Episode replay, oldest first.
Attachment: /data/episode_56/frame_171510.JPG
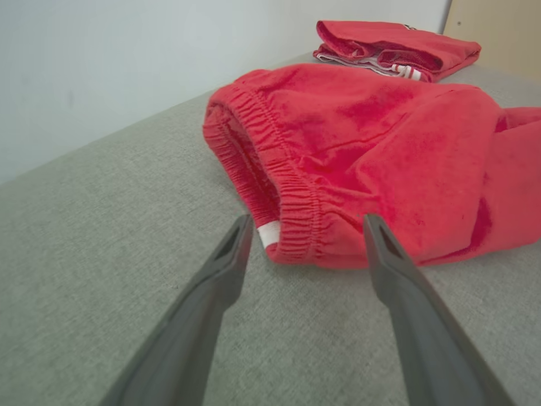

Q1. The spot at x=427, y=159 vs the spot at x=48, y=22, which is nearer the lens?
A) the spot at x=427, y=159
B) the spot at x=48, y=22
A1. A

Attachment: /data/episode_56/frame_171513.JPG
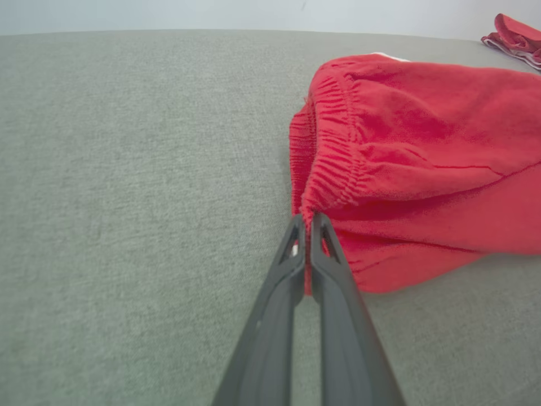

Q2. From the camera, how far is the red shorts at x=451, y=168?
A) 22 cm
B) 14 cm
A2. B

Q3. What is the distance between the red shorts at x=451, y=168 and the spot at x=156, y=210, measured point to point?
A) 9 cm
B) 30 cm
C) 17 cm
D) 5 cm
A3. C

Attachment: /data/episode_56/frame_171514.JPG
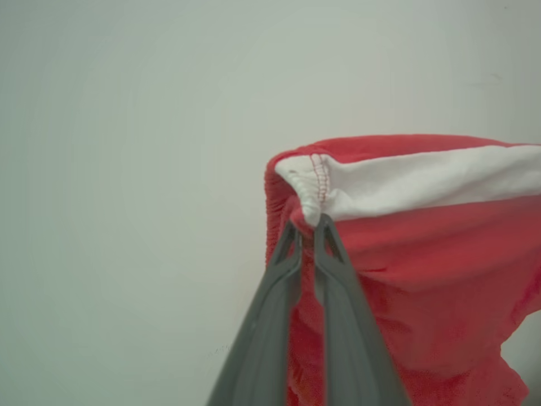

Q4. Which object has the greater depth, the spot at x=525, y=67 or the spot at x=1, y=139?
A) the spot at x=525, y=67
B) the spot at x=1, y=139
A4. A

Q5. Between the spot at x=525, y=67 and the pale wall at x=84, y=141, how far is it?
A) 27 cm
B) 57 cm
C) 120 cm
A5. B

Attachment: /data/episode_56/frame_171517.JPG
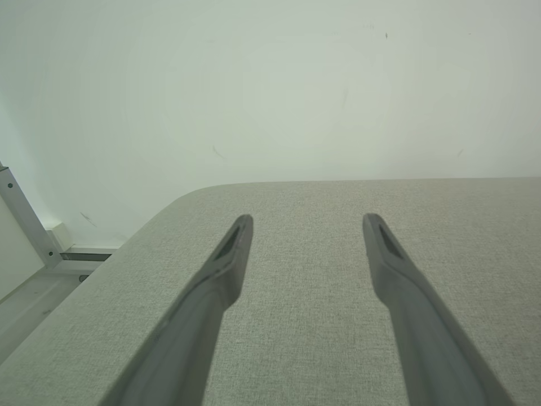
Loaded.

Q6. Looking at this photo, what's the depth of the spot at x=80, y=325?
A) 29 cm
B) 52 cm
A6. A

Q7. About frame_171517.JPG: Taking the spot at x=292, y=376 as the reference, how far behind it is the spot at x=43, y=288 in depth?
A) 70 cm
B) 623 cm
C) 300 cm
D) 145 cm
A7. A

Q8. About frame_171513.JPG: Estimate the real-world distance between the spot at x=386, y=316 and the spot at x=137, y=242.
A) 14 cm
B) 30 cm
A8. A

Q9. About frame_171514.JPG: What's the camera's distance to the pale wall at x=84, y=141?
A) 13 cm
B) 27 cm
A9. B

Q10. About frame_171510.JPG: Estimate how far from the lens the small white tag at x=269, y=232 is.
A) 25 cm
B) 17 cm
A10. B

